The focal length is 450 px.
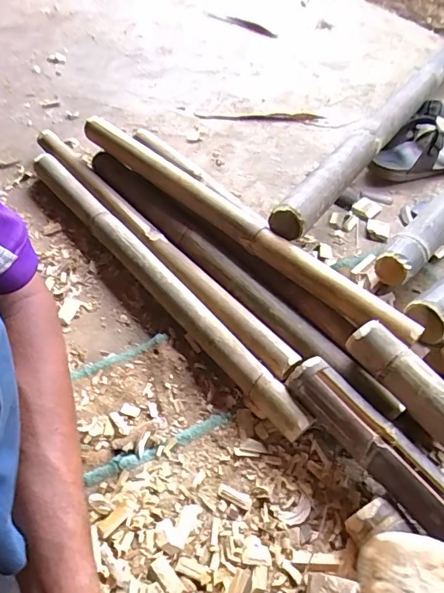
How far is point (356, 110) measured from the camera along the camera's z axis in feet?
3.45

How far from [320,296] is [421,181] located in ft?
1.46

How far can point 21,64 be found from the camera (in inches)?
42.42

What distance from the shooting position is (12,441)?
0.25 meters

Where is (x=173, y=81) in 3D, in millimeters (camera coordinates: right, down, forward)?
(-116, -517, 1072)

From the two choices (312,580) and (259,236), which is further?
(259,236)

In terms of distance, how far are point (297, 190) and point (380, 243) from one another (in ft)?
0.66

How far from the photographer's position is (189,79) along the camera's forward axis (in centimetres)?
105.0

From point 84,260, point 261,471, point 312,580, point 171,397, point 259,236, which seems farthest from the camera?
point 84,260

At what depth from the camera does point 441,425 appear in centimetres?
47.9

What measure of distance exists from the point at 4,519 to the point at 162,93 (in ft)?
3.20

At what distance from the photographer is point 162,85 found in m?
1.05

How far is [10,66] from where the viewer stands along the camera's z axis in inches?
42.23

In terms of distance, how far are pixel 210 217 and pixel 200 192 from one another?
0.152 ft

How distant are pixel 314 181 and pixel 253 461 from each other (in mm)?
422

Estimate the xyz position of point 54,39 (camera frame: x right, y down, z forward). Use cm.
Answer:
(-43.7, -66.9, 116.0)

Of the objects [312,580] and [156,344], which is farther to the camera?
[156,344]

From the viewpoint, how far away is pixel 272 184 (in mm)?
863

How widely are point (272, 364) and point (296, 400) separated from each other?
57 mm

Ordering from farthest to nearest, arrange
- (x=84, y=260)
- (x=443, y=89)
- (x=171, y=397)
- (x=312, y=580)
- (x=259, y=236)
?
1. (x=443, y=89)
2. (x=84, y=260)
3. (x=259, y=236)
4. (x=171, y=397)
5. (x=312, y=580)

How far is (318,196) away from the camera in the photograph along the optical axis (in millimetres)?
674

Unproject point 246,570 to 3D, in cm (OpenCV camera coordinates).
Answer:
(2.5, 28.2, 45.9)

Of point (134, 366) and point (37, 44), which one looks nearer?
point (134, 366)
